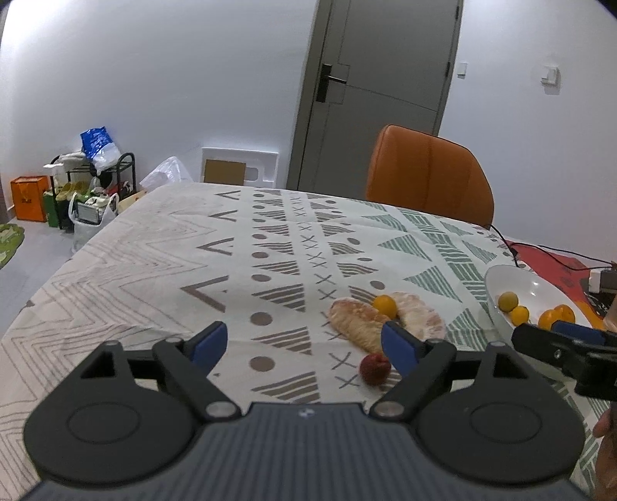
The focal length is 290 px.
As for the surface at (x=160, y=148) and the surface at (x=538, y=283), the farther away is the surface at (x=160, y=148).
